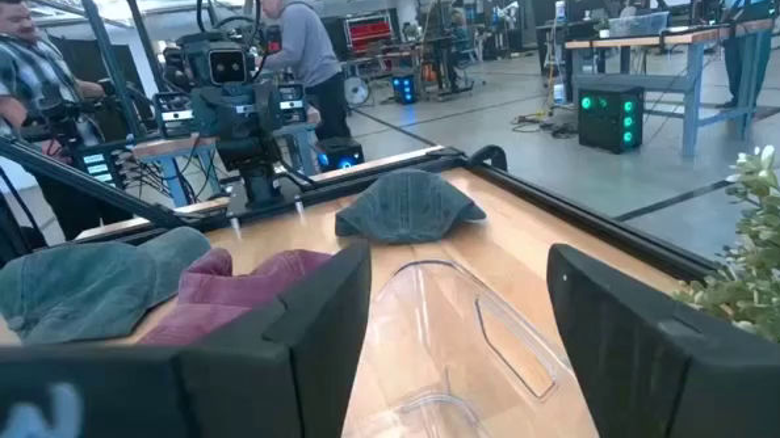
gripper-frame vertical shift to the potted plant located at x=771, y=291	2.9 centimetres down.
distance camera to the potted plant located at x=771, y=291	15.3 centimetres.
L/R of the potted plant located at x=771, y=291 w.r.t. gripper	Right.
